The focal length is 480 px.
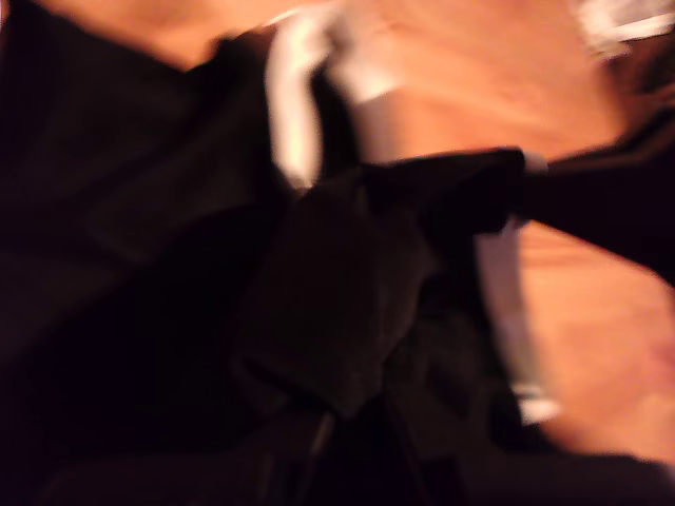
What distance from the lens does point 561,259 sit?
427mm

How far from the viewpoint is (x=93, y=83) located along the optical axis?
195 millimetres

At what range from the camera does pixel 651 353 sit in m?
0.50

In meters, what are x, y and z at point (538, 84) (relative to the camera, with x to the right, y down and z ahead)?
(0.199, -0.188, 0.506)

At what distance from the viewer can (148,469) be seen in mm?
57

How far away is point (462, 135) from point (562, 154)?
174 mm

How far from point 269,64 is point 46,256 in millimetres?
139

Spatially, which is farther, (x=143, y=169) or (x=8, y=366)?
(x=143, y=169)

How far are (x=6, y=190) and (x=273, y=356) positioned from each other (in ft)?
0.40

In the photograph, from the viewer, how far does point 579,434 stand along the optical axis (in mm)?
369

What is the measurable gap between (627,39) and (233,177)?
0.81 meters

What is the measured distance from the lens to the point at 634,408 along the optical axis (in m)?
0.44

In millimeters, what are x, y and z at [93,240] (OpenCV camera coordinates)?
(-93, -8, 174)

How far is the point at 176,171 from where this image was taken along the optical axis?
0.638 ft

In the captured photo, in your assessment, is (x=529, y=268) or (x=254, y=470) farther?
(x=529, y=268)

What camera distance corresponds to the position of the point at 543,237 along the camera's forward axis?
419mm

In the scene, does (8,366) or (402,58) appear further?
(402,58)
